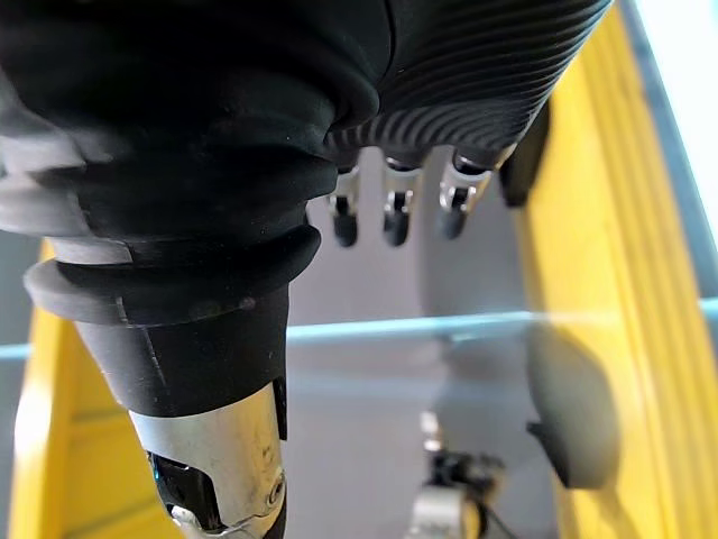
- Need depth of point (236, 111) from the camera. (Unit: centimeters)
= 4.9
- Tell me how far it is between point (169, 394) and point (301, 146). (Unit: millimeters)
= 52
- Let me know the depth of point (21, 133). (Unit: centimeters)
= 4.2
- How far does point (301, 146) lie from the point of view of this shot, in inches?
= 2.3
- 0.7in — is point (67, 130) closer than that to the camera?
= no
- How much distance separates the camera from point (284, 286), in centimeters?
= 7.1
